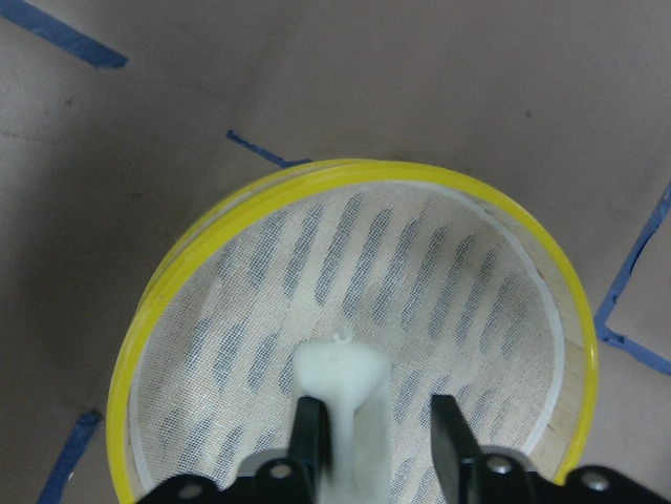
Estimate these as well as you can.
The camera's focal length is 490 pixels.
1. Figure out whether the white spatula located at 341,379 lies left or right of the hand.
left
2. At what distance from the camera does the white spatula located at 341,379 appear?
about 0.161 metres
